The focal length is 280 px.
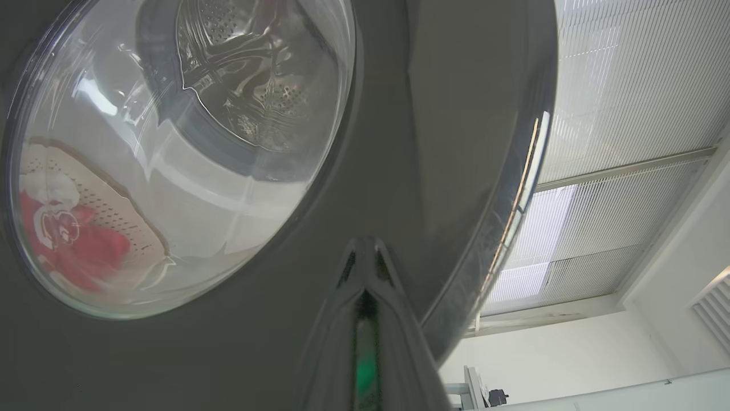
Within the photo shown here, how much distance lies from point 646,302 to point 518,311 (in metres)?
0.89

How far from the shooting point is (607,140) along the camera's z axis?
1345 mm

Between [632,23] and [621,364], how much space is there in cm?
218.6

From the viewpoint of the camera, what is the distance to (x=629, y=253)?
188.5 cm

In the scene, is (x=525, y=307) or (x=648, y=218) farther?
(x=525, y=307)

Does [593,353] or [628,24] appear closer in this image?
[628,24]

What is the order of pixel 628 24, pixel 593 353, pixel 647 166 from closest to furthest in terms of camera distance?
1. pixel 628 24
2. pixel 647 166
3. pixel 593 353

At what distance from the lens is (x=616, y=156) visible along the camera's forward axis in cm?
140.0

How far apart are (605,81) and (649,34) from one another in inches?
8.60

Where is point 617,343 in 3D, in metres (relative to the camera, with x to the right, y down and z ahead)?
(1.876, 1.076, 1.949)

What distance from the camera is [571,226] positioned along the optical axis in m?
1.75

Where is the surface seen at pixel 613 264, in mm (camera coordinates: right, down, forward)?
(1839, 483, 1972)

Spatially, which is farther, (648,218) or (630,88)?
(648,218)

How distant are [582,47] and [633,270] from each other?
1.86 metres

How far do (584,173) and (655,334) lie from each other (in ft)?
5.01

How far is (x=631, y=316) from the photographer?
80.26 inches

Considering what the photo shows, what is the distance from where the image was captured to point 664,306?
5.837 feet

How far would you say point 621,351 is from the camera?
1905 mm

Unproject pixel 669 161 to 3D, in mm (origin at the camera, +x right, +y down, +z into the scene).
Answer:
(1625, -196, 1390)

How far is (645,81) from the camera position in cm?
114.4

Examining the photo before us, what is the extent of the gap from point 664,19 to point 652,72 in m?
0.22

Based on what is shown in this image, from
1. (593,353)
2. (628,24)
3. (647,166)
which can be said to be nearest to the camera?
(628,24)

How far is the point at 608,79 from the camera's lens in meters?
1.16
